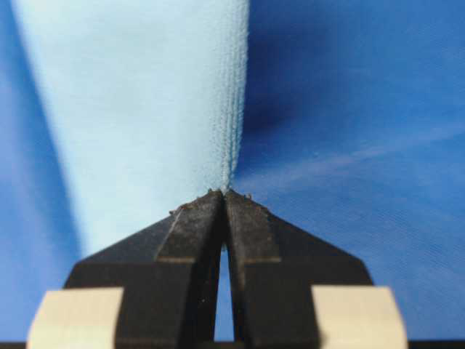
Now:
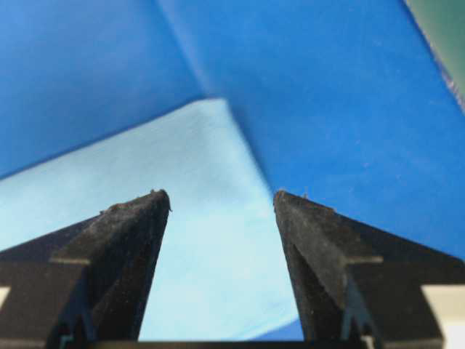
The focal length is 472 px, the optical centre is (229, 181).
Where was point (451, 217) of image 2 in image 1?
out of view
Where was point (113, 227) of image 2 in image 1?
on the gripper
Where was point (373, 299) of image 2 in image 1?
on the gripper
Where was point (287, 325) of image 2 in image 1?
out of view
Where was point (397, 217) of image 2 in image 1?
out of view
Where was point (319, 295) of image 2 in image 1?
on the gripper
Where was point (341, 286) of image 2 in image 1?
on the gripper
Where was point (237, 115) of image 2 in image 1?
out of view
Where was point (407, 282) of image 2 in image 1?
on the gripper
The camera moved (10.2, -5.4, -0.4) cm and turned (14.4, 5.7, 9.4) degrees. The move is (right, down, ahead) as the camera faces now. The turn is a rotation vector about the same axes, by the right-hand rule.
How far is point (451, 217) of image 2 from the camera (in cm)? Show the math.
Match in image 1: out of view, so can't triangulate
Depth ≈ 29.9 cm
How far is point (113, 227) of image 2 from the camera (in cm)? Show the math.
Match in image 1: it moves with the camera, so can't triangulate
Depth ≈ 11.1 cm
